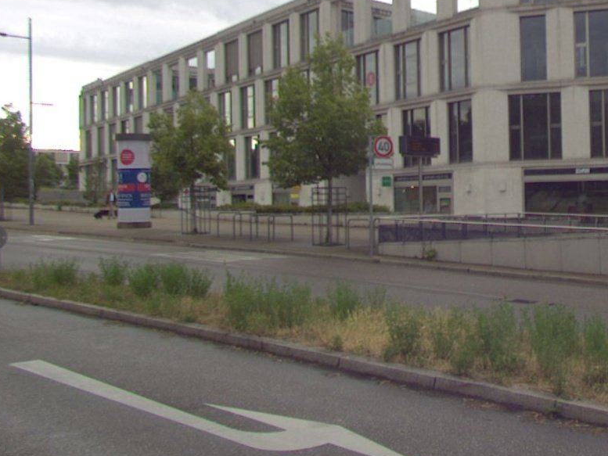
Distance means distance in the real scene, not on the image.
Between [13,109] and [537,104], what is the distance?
3069 cm

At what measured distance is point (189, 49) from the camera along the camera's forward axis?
241 ft

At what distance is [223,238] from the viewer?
98.9ft

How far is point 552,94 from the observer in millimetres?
37803

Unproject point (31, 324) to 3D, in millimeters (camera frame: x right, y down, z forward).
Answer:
(-3177, 1101, 10318)

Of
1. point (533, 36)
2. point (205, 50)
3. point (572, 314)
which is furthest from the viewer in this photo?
point (205, 50)

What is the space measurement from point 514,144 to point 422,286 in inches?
1082

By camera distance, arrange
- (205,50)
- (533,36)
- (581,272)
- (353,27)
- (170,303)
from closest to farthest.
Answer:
(170,303)
(581,272)
(533,36)
(353,27)
(205,50)

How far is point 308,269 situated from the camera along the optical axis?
1951cm

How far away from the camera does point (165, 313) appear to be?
32.0ft

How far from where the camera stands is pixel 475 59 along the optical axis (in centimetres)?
3972

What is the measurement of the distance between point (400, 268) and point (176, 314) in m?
10.4

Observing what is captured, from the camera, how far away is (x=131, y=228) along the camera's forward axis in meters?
36.6

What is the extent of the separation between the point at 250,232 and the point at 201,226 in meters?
5.49

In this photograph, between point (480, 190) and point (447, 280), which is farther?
point (480, 190)

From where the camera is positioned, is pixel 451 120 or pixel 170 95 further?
pixel 170 95

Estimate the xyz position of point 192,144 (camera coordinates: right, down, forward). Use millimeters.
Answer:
(-4083, -3157, 31128)

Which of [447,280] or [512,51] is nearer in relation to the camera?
[447,280]

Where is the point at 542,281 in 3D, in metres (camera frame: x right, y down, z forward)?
(5.05, 1.13, 16.07)

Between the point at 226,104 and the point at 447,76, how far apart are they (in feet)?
97.0

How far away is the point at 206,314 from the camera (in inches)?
391

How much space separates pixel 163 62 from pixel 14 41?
37.2m

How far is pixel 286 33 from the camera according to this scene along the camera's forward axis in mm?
58005
